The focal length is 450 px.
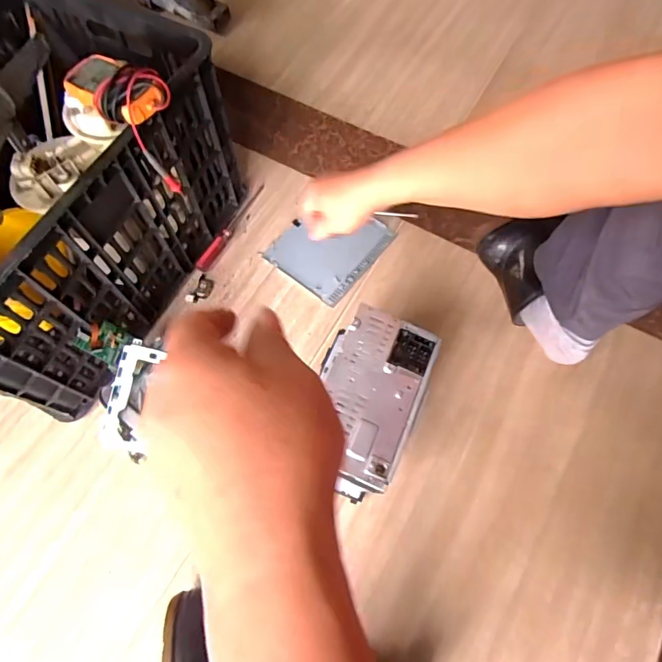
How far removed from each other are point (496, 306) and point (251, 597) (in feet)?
2.207

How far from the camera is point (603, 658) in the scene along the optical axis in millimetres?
546

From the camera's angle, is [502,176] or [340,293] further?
[340,293]

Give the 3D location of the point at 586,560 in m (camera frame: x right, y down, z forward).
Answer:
(0.334, 0.300, 0.595)

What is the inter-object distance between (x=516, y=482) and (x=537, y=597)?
0.141 metres

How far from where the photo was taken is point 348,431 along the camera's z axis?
1.514 feet

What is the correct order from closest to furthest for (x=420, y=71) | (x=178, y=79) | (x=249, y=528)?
(x=249, y=528) < (x=178, y=79) < (x=420, y=71)

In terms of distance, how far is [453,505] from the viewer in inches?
24.70

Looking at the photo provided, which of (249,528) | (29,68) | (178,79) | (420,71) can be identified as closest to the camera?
(249,528)

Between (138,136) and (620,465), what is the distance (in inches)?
29.64

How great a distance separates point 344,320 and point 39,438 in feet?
1.619

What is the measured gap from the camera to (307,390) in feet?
0.581

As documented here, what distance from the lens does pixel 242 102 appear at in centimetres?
86.3

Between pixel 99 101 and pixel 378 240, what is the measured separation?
0.451 m

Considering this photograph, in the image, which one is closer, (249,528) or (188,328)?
(249,528)

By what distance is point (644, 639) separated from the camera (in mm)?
550

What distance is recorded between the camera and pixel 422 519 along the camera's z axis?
621 mm

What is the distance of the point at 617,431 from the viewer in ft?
2.157

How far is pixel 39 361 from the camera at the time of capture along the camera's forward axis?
1.824 feet

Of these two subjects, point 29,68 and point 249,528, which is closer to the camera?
point 249,528

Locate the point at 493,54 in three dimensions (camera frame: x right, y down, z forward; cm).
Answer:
(37.6, -63.8, 104.9)

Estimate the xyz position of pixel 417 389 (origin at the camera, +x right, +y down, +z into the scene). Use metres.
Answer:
(0.093, 0.063, 0.489)

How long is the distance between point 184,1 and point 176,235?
0.602 m
